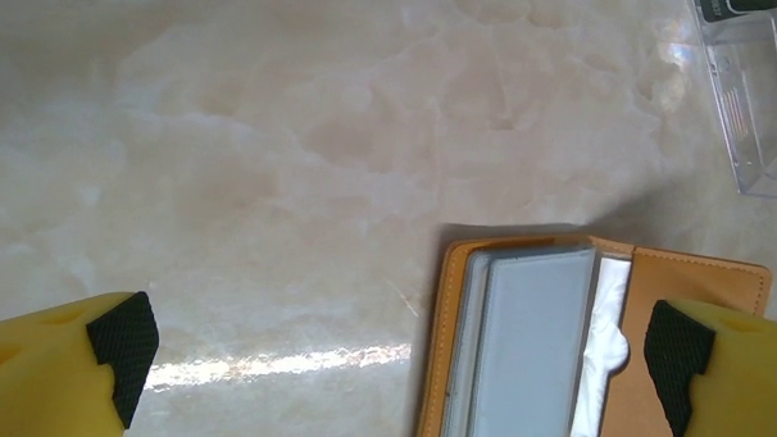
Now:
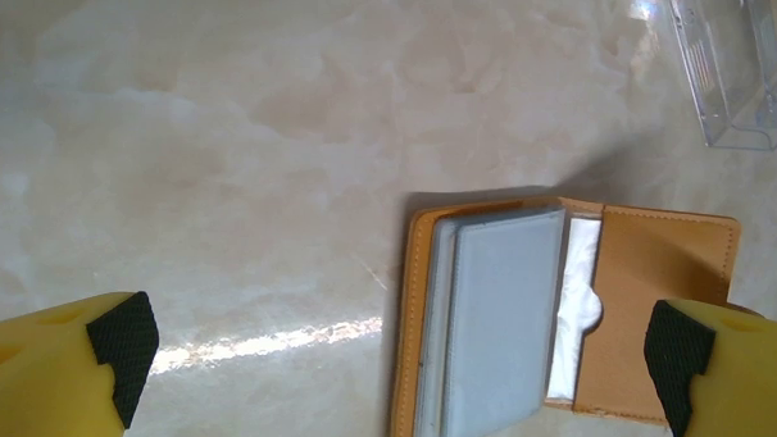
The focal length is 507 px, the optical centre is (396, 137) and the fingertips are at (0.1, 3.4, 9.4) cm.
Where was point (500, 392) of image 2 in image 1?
[524, 429]
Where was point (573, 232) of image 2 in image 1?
[603, 272]
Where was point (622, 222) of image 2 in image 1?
[652, 264]
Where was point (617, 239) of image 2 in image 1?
[646, 280]
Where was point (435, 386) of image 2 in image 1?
[460, 417]
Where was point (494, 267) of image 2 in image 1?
[524, 301]
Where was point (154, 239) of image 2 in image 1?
[206, 254]
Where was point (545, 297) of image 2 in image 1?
[572, 335]
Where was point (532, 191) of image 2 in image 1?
[563, 229]
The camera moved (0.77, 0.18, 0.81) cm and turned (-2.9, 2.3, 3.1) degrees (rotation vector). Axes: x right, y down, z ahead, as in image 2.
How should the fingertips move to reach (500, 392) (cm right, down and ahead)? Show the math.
In image 1: (524, 429)
Lens distortion: small
Without the rotation = (524, 429) rotated by (2.9, -2.3, -3.1) degrees = (514, 387)
Shift in x = 514 − 500 = 14 px
Pixels from centre = 514 − 396 = 118 px
Depth = (focal length × move right − pixels from centre × move ahead) / shift = (507 × 0.77 − 118 × 0.81) / 14 = (390.39 − 95.58) / 14 = 294.81 / 14 = 21.1 cm
Right of the camera ≈ 4.4 cm
Down from the camera ≈ 10.8 cm
Offset = (right, down, depth) − fingertips = (4.4, 10.8, 21.1) − (0.1, 3.4, 9.4) = (4.3, 7.4, 11.7) cm
Is that point where the fingertips would close? no
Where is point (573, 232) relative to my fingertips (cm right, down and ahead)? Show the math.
In image 1: (603, 272)
Lens distortion: small
Without the rotation = (603, 272) rotated by (2.9, -2.3, -3.1) degrees = (584, 233)
Shift in x = 584 − 573 = 11 px
Pixels from centre = 584 − 396 = 188 px
Depth = (focal length × move right − pixels from centre × move ahead) / shift = (507 × 0.77 − 188 × 0.81) / 11 = (390.39 − 152.28) / 11 = 238.11 / 11 = 21.6 cm
Right of the camera = (x − centre x) × depth / focal length = (573 − 396) × 21.6 / 507 = 7.5 cm
Down from the camera = (y − centre y) × depth / focal length = (232 − 137) × 21.6 / 507 = 4.0 cm
Offset = (right, down, depth) − fingertips = (7.5, 4.0, 21.6) − (0.1, 3.4, 9.4) = (7.4, 0.6, 12.2) cm
Is that point where the fingertips would close? no
